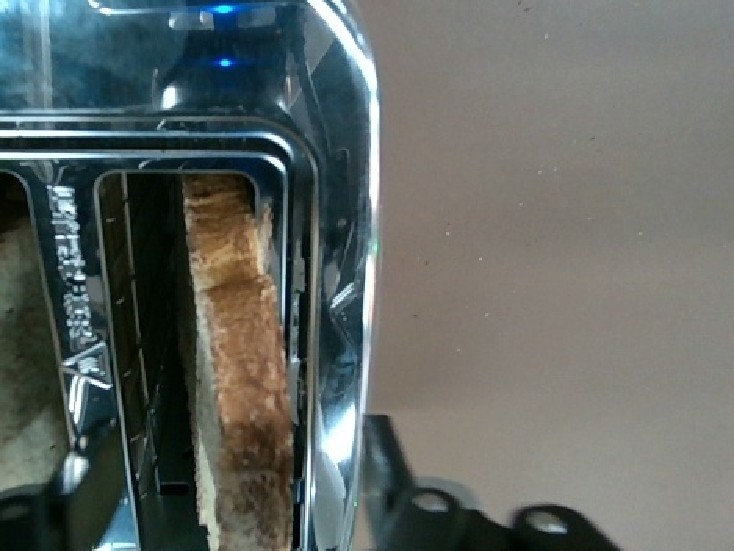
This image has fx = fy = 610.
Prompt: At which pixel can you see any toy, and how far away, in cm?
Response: I can't find the toy in this picture.

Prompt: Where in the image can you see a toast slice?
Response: <241, 367>

